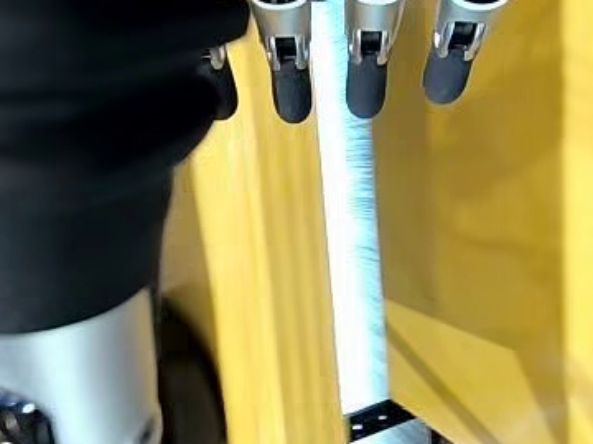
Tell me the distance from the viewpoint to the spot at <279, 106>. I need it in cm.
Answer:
17 cm
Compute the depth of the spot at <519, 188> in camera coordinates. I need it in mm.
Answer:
520 mm
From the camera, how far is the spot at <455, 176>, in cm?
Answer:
61 cm
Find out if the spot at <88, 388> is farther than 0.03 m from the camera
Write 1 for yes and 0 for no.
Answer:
1
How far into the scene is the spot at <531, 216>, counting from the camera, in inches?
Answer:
20 in
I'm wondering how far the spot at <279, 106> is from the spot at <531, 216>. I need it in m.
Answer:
0.43 m
